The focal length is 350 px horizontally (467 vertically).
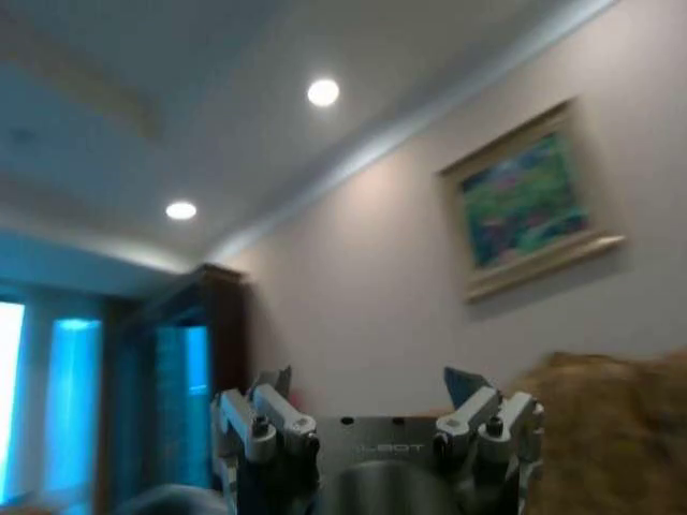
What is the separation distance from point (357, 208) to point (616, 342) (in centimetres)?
160.3

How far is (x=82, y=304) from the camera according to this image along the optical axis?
363.4cm

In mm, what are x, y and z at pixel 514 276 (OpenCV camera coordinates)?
(913, 51, 1895)

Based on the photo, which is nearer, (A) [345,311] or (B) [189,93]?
(B) [189,93]

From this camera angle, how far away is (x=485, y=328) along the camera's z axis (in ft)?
6.348

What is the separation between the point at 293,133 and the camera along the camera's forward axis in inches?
98.18

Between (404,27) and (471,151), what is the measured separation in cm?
67.1

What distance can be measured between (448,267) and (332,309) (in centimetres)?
86.0

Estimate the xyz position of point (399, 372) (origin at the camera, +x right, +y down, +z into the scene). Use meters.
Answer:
(0.328, 0.505, 2.160)

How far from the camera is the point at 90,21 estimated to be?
172.9 cm

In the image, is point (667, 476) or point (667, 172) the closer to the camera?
point (667, 476)

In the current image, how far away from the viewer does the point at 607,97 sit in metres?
1.780

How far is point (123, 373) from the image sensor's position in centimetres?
344.4

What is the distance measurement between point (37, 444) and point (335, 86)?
3.518m

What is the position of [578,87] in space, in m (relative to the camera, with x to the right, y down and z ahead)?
(1.239, -0.708, 1.859)

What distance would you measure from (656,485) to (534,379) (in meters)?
0.475

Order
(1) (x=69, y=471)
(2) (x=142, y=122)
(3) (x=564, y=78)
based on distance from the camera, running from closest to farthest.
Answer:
(3) (x=564, y=78) → (2) (x=142, y=122) → (1) (x=69, y=471)

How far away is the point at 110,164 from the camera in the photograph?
7.981 ft

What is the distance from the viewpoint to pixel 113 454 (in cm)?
330.9

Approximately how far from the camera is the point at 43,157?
7.535ft

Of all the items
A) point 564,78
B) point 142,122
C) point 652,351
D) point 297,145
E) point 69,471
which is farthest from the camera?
point 69,471

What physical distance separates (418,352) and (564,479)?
892mm
